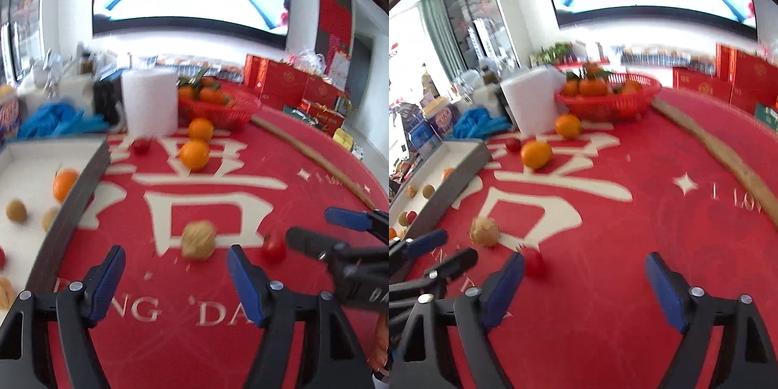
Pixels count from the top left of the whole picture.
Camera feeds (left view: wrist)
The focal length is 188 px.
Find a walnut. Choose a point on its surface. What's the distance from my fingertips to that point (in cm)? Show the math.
Where the fingertips would meet: pixel (175, 249), depth ~ 13.1 cm
Walnut: pixel (199, 241), depth ~ 13.4 cm
Ahead = object depth - fingertip depth = 13.4 - 13.1 = 0.3 cm
Right of the fingertips ~ 1.7 cm
Down from the fingertips ~ -0.5 cm
Total distance = sqrt(ahead**2 + right**2 + down**2) = sqrt(0.3**2 + 1.7**2 + (-0.5)**2) = 1.8 cm
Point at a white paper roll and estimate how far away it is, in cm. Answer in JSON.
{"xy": [150, 102], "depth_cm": 22.8}
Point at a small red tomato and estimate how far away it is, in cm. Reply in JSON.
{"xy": [273, 247], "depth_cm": 13.9}
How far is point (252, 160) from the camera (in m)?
0.243
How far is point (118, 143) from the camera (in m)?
0.260
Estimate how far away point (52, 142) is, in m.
0.210
